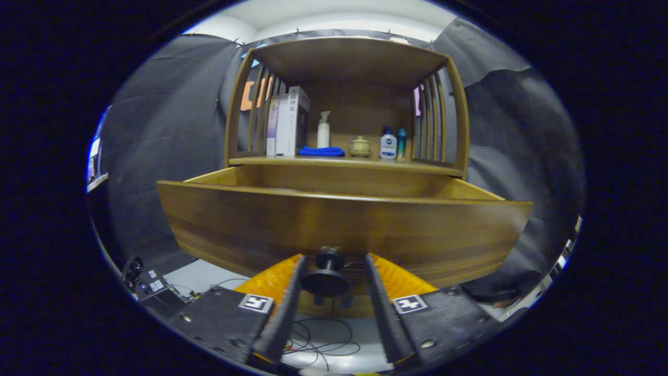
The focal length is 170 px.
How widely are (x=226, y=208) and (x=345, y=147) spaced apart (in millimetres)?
585

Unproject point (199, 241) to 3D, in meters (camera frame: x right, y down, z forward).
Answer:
(-0.180, 0.068, 0.159)

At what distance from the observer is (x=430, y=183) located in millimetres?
386

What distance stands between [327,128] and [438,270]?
61.0 centimetres

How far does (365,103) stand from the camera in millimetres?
598

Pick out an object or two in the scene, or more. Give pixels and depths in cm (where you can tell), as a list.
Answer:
- white pump bottle [323,130]: 59.7 cm
- folded blue cloth [321,151]: 52.3 cm
- drawer [344,224]: 13.5 cm
- slim teal bottle [401,142]: 61.5 cm
- small control box [146,282]
- countertop [344,163]: 32.2 cm

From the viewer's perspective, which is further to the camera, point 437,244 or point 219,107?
point 219,107

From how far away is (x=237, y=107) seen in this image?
313mm

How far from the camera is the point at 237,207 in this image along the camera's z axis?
137 millimetres

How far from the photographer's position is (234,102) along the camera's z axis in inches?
11.61

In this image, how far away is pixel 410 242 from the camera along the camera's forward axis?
138 mm

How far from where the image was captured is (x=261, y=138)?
0.490 metres

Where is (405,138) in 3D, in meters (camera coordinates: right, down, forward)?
(0.264, -0.256, 0.608)

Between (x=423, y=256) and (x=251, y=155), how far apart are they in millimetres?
491

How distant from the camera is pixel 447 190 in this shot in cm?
32.8

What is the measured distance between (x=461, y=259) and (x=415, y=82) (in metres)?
0.699

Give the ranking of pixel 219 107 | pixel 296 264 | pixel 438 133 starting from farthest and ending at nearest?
pixel 219 107 → pixel 438 133 → pixel 296 264

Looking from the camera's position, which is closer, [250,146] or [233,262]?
[233,262]
